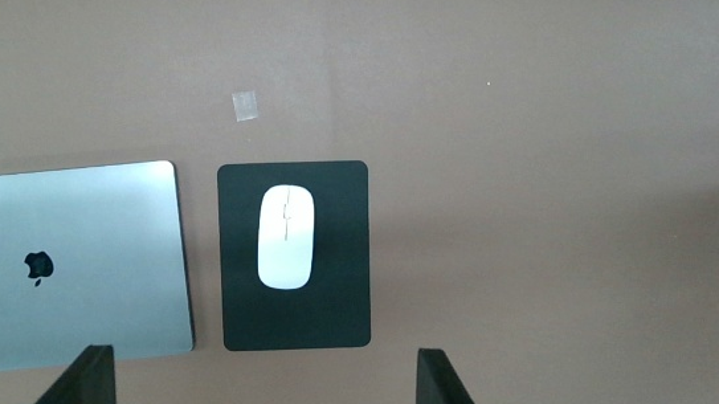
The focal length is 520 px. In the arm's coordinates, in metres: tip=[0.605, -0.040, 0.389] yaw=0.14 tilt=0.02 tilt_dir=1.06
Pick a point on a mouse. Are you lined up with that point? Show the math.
Mouse: at (287, 213)
Spot straight below the gripper: (287, 197)
Error right in the image ≈ 0.001 m
Error up in the image ≈ -0.016 m
Image right, in the arm's axes = (cos(yaw), sin(yaw)) = (cos(0.14), sin(0.14)) = (0.990, 0.140)
Image up, in the arm's axes = (-sin(yaw), cos(yaw)) = (-0.140, 0.990)
Move = error right * image right + error up * image up = 0.001 * (0.990, 0.140) + (-0.016) * (-0.140, 0.990) = (0.003, -0.016) m
Goal = tip + move = (0.605, -0.040) + (0.003, -0.016) = (0.608, -0.056) m
Length of the move = sqrt(0.003^2 + (-0.016)^2) = 0.016 m
Lined up (within 0.02 m)? 0.016 < 0.02, so yes
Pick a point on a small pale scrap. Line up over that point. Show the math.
Small pale scrap: at (244, 100)
Spot straight below the gripper: (287, 197)
Error right in the image ≈ -0.043 m
Error up in the image ≈ 0.105 m
Image right, in the arm's axes = (cos(yaw), sin(yaw)) = (cos(0.14), sin(0.14)) = (0.990, 0.140)
Image up, in the arm's axes = (-sin(yaw), cos(yaw)) = (-0.140, 0.990)
Move = error right * image right + error up * image up = -0.043 * (0.990, 0.140) + 0.105 * (-0.140, 0.990) = (-0.057, 0.098) m
Goal = tip + move = (0.605, -0.040) + (-0.057, 0.098) = (0.548, 0.058) m
Length of the move = sqrt((-0.057)^2 + 0.098^2) = 0.113 m
Lined up to begin with (within 0.02 m)? 0.113 >= 0.02, so no
